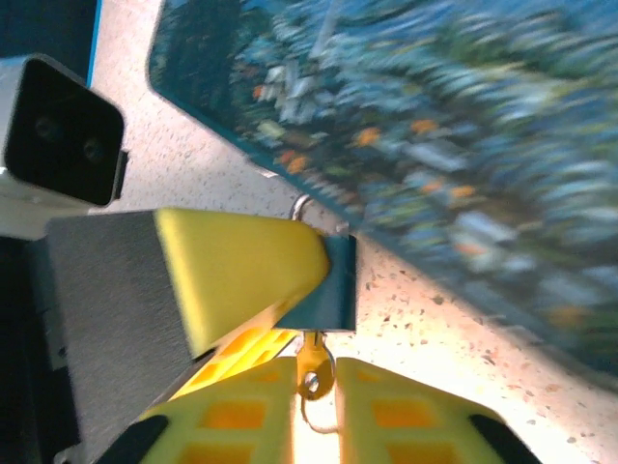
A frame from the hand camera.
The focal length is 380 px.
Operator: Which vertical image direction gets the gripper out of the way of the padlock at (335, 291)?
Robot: down
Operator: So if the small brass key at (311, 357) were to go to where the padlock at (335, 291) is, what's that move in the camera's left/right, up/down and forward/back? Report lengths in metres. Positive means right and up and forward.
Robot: [0.006, 0.017, 0.001]
